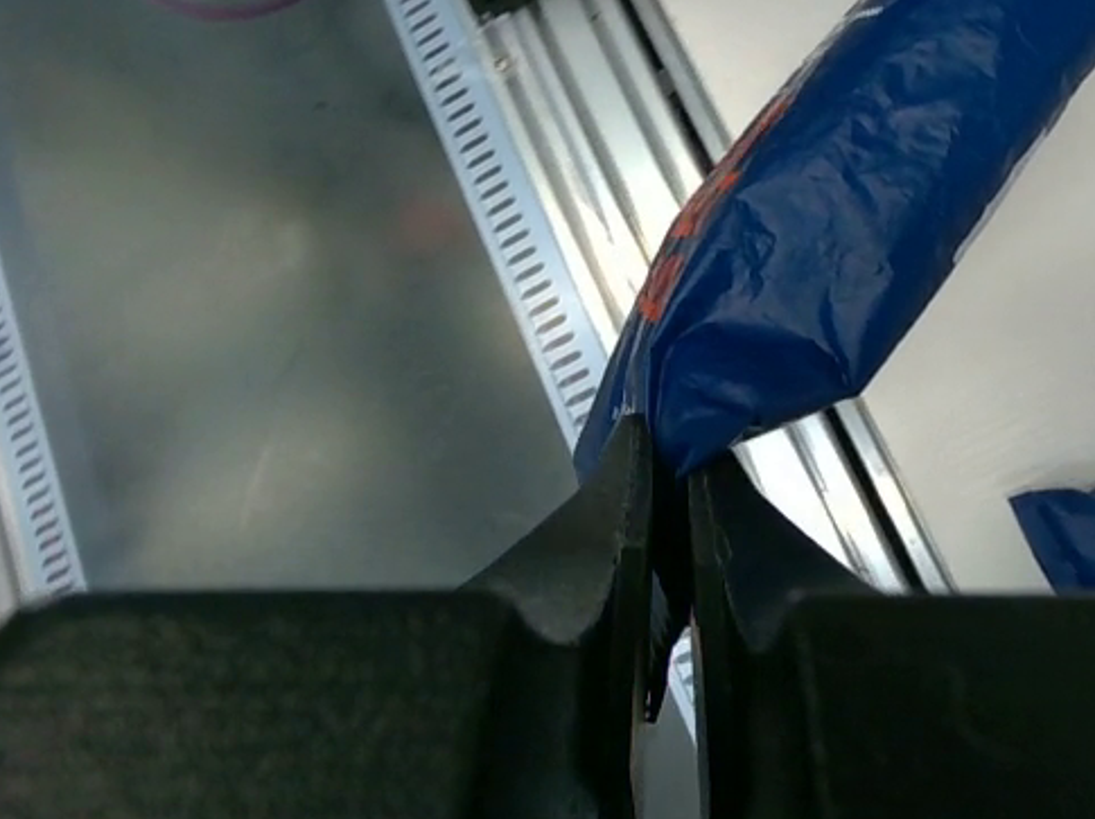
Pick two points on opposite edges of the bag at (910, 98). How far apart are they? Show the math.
Actual span ≈ 3.6 cm
Opposite edges: (830, 37), (1009, 174)
Apparent span = √((1009 − 830)² + (174 − 37)²) = 225 px
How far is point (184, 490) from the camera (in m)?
0.54
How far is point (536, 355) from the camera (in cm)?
49.0
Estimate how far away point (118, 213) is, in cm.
58.5
